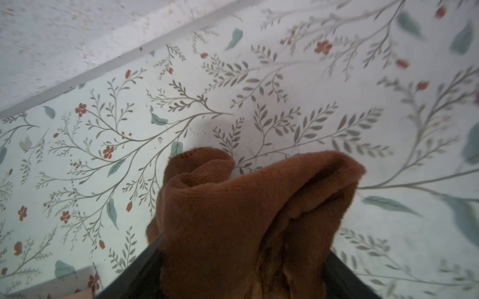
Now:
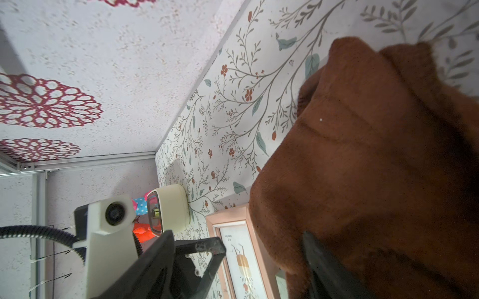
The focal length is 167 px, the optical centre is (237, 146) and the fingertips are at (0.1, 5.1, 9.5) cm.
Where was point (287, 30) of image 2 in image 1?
[161, 109]
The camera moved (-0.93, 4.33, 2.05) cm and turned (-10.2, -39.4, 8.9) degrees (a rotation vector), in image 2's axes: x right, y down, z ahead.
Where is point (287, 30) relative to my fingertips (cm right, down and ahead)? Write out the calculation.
Same point in image 1: (161, 109)
Lens distortion: small, but non-square pixels can throw off triangulation
Estimated depth ≈ 18.0 cm
Right of the camera ≈ 5.3 cm
Down from the camera ≈ -11.6 cm
From the fingertips = (right, down, depth) − fingertips = (5.3, -11.6, 18.0) − (0.1, 5.1, 9.5) = (5.2, -16.7, 8.5) cm
Would closing now pinch that exact spot? no
